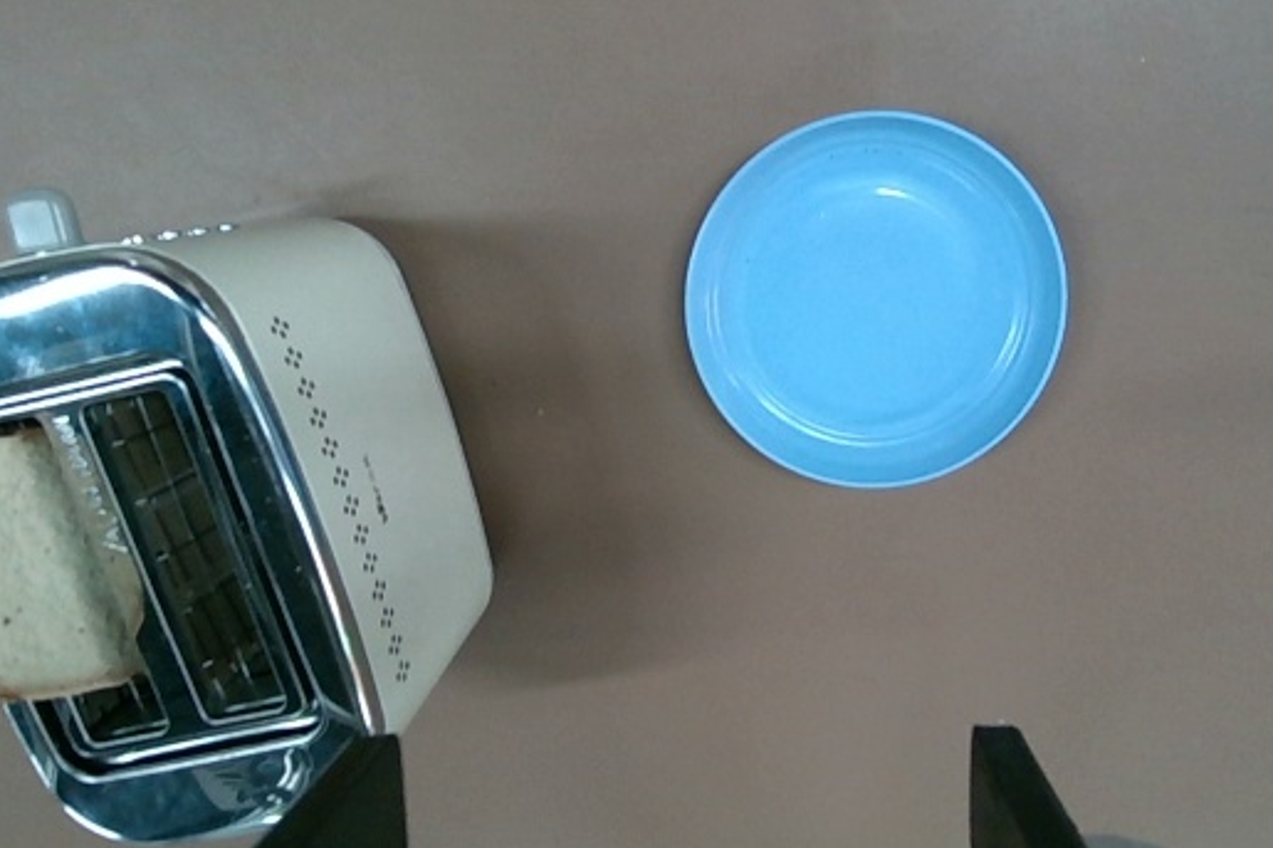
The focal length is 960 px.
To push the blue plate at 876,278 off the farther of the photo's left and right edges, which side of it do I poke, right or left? right
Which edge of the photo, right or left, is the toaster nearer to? left
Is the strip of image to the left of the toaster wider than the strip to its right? no
